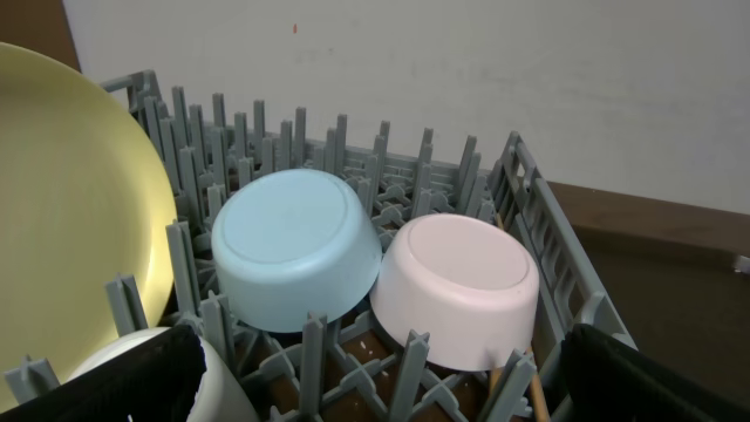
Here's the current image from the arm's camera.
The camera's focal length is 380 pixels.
Q1. The light-blue bowl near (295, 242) is on the left or the right of the end effector?
A1. Left.

Q2. How far are the pincers' tips from the pale-yellow plate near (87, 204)?
A2. Roughly 8.9 inches.

Q3. Looking at this photo, what's the depth of the light-blue bowl?
A3. Roughly 9.1 inches.

